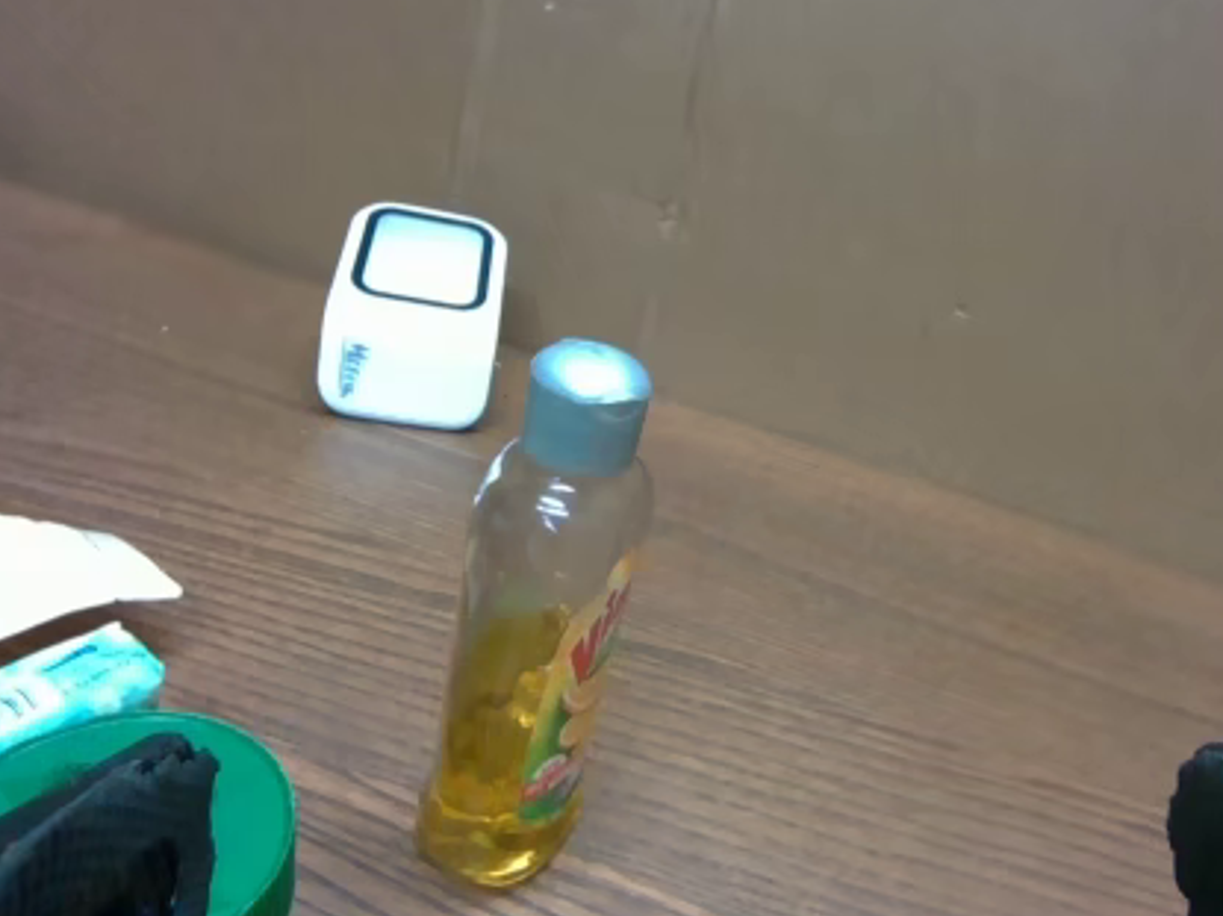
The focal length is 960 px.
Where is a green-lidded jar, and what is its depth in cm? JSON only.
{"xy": [257, 814], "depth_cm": 19.3}
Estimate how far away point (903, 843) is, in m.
0.34
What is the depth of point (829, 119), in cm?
56.7
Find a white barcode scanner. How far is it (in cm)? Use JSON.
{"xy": [414, 304], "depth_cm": 51.2}
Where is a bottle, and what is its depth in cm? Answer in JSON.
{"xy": [564, 499], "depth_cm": 23.9}
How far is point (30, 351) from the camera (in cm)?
49.5
